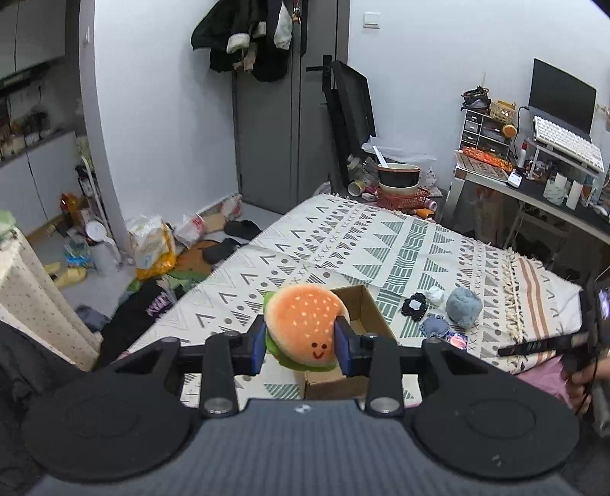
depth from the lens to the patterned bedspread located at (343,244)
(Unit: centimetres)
The camera is 81.8 cm from the patterned bedspread located at (343,244).

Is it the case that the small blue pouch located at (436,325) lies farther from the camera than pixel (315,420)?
Yes.

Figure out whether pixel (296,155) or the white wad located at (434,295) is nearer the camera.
The white wad located at (434,295) is nearer.

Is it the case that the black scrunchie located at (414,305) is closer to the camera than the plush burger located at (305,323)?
No.

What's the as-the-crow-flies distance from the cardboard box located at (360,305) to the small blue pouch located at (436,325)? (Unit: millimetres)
It's about 175 mm.

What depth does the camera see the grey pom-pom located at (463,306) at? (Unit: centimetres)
About 52.3 cm.

